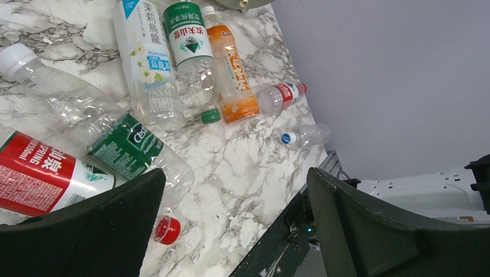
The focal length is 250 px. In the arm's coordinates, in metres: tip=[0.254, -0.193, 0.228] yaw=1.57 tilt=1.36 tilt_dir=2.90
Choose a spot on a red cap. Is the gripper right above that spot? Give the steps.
Red cap: pixel (167, 231)
Going straight down, the gripper lands at: (96, 205)
Offset right in the image ≈ 0.067 m
Offset up in the image ≈ -0.027 m
Image right, in the arm's axes = (cos(yaw), sin(yaw)) = (cos(1.57), sin(1.57)) = (0.001, 1.000)
Image up, in the arm's axes = (-sin(yaw), cos(yaw)) = (-1.000, 0.001)
Move = offset right · image right + offset up · image up = 0.067 · (0.001, 1.000) + (-0.027) · (-1.000, 0.001) = (0.027, 0.067) m
New position = tip + move = (0.254, -0.193) + (0.027, 0.067) = (0.281, -0.126) m
Distance to move = √(0.027² + 0.067²) = 0.072 m
Lined up (within 0.02 m)? 0.072 ≥ 0.02, so no
